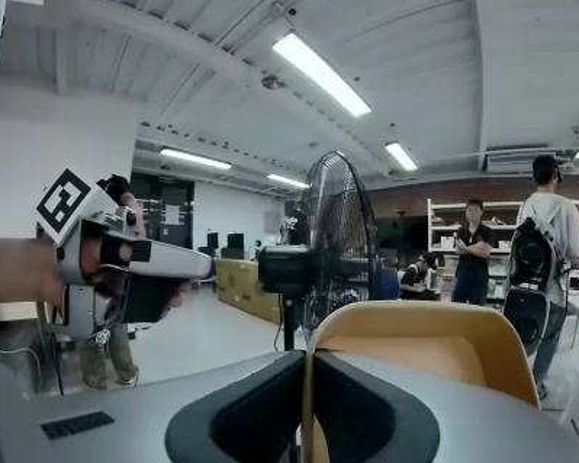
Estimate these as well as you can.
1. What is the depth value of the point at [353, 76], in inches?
Around 81.8in
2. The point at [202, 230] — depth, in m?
Around 4.998m
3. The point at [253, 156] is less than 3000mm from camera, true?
No
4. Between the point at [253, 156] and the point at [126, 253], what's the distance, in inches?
Around 183.3in
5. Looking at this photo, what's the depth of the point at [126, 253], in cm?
Around 17.3cm
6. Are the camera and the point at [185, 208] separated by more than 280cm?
Yes
